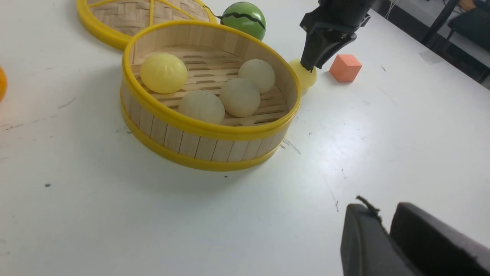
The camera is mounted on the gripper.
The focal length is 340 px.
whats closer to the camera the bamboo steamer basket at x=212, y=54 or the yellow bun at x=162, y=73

The yellow bun

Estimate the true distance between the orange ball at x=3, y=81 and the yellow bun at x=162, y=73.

0.156 m

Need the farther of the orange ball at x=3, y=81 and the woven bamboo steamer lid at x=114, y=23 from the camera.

The woven bamboo steamer lid

